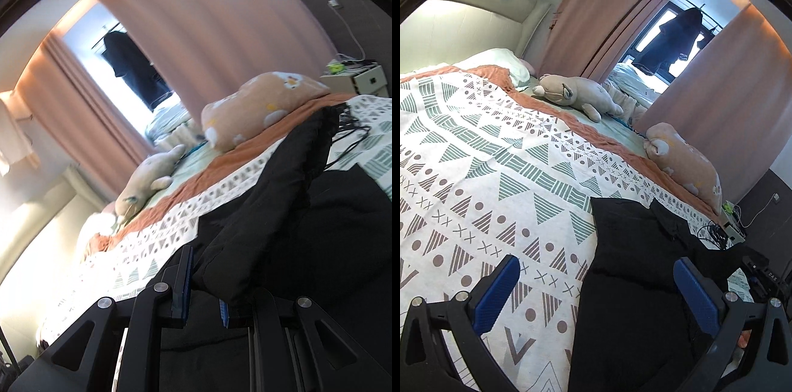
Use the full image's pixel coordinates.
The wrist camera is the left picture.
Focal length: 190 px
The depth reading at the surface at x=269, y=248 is 7.1 centimetres.
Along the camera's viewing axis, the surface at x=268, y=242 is 7.1 centimetres out.
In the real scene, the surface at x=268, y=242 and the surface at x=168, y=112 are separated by 179.1 centimetres, point to point.
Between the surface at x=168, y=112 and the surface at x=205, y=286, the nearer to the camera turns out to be the surface at x=205, y=286.
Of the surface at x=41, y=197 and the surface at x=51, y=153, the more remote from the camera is the surface at x=51, y=153.
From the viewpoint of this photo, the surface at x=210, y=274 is 7.9 centimetres away.
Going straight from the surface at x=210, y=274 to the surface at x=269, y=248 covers 2.8 centimetres.
